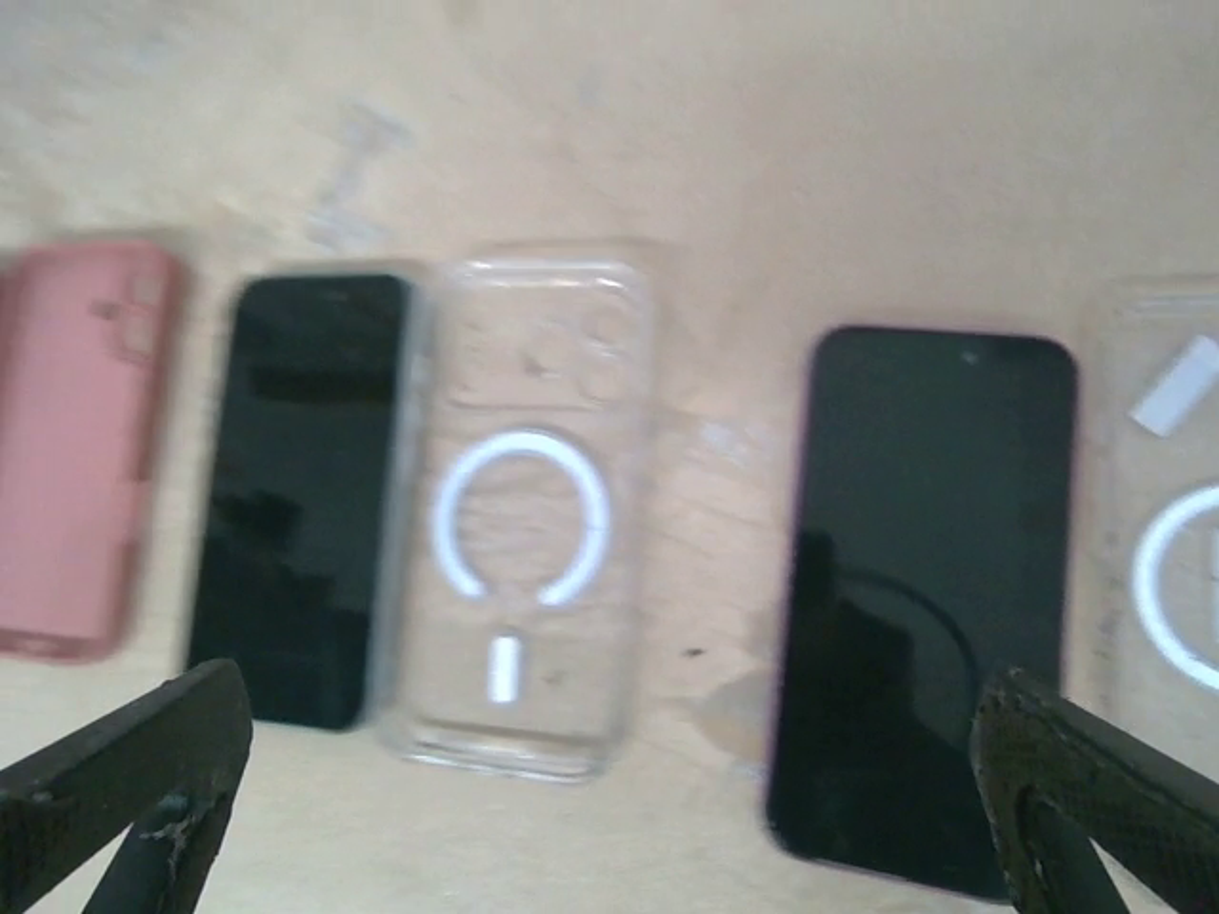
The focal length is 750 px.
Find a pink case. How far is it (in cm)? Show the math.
Location: (86, 309)
Endpoints: (31, 654), (97, 242)
Size in pixels = sqrt((97 - 31)^2 + (654 - 242)^2) = 417 px
True size: about 15.2 cm
Depth = focal length * true size / size in pixels = 750 * 15.2 / 417 = 27.3 cm
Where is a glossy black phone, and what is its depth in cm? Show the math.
Location: (286, 595)
Endpoints: (270, 719), (327, 277)
Size in pixels = sqrt((327 - 270)^2 + (719 - 277)^2) = 446 px
True size: about 14.5 cm
Depth = focal length * true size / size in pixels = 750 * 14.5 / 446 = 24.4 cm
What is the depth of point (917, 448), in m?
0.208
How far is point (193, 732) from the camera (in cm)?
8.3
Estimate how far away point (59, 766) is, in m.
0.065
